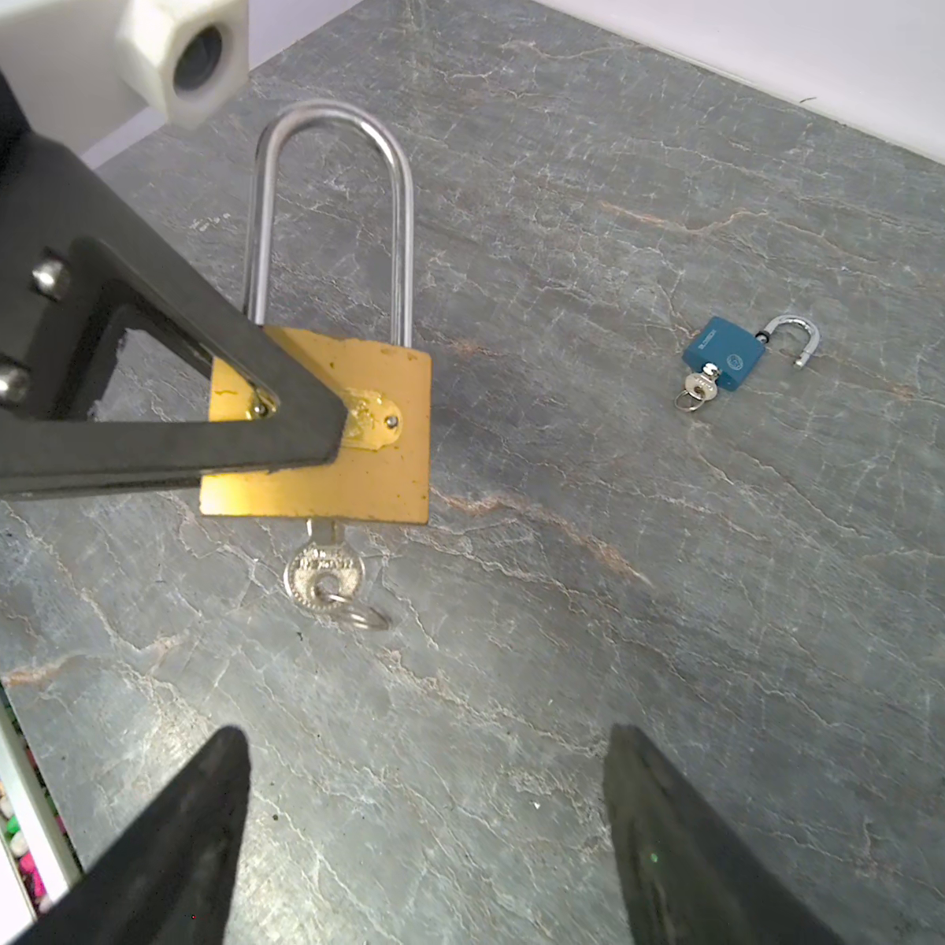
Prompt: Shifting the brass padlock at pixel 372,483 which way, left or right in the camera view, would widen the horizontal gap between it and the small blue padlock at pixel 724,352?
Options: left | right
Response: left

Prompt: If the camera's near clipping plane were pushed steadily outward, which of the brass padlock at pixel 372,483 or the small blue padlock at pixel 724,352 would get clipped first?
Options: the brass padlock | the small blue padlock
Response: the brass padlock

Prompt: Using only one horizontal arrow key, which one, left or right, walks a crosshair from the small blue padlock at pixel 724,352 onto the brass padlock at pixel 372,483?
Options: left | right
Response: left

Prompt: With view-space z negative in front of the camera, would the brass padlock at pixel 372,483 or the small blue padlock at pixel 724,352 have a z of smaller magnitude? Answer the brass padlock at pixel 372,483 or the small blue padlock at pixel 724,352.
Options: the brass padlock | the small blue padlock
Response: the brass padlock

